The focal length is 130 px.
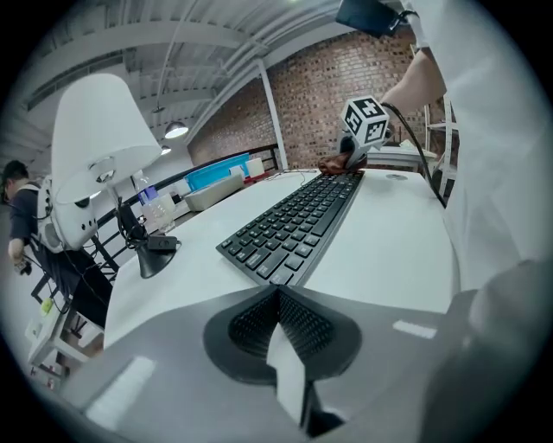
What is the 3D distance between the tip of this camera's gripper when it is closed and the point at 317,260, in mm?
53

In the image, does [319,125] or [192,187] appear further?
[319,125]

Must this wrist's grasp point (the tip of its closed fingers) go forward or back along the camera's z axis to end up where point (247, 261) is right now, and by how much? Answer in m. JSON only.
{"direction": "forward", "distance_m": 0.031}

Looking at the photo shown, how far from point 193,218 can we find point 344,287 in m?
0.444

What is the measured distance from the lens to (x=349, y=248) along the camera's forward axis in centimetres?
14.6

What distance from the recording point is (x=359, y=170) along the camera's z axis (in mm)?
356

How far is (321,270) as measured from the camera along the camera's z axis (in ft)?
0.433

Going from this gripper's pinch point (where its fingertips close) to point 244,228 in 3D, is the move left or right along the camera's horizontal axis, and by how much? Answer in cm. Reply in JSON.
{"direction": "left", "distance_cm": 6.0}

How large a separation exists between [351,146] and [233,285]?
436 millimetres

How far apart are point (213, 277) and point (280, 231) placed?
0.110 metres

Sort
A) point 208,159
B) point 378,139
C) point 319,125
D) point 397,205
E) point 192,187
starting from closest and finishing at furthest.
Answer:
point 397,205 < point 378,139 < point 192,187 < point 319,125 < point 208,159

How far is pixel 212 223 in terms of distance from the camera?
0.308 m

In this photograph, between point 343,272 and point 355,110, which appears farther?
point 355,110

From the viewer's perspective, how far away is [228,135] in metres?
2.993

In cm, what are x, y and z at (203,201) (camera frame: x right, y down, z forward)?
(-25.8, -7.1, 42.3)

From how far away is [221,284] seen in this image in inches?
5.77

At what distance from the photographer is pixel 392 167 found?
124.8 centimetres

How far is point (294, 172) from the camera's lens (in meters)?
0.580

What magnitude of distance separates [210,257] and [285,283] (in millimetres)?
144

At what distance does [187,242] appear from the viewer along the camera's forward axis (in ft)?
0.845

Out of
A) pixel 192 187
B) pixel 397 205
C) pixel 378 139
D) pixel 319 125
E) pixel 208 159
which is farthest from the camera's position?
pixel 208 159

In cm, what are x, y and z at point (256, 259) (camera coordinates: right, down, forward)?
(-2.3, 4.2, 14.2)

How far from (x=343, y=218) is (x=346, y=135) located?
0.250m

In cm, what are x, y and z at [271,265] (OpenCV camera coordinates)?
(-0.5, 4.6, 13.2)

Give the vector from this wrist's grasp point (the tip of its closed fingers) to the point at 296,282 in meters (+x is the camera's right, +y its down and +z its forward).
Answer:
(0.011, 0.003, 0.003)

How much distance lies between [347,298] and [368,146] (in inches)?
12.55

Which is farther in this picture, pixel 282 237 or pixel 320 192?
pixel 320 192
